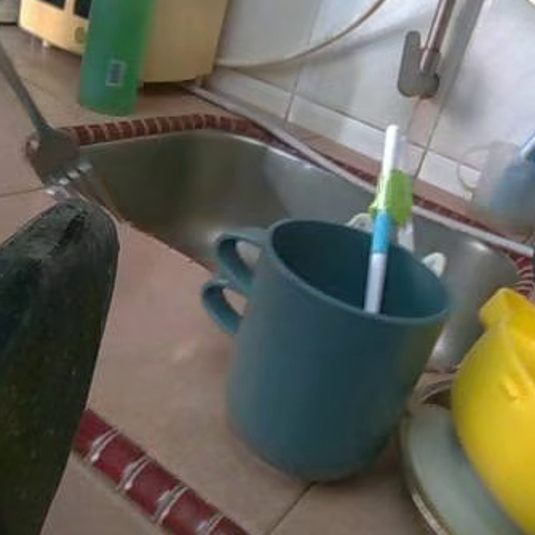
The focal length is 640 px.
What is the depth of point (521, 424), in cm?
23.0
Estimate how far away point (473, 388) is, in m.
0.258
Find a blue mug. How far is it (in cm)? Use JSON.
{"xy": [324, 369], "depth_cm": 24.8}
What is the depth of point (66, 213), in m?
0.091
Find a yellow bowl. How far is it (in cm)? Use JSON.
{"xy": [513, 404], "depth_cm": 23.5}
